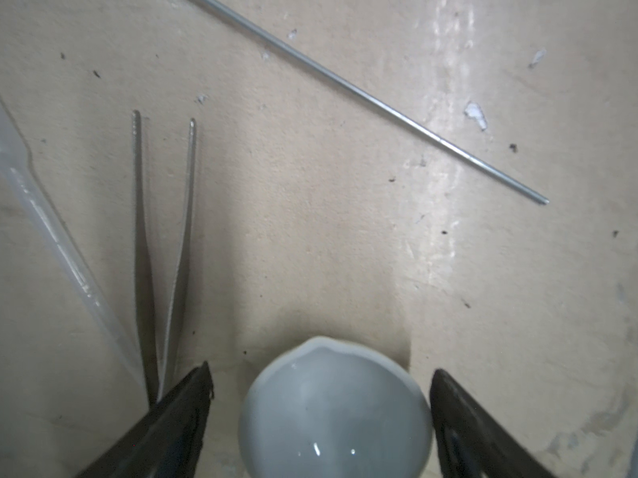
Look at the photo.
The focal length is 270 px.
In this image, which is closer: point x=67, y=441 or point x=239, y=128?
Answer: Point x=239, y=128.
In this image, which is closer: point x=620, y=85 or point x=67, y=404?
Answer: Point x=620, y=85.
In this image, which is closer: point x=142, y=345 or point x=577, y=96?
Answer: Point x=577, y=96.
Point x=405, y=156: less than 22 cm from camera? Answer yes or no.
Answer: Yes.
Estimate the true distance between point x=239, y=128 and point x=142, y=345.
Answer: 9.1 cm.
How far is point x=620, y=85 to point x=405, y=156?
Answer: 7.2 cm.
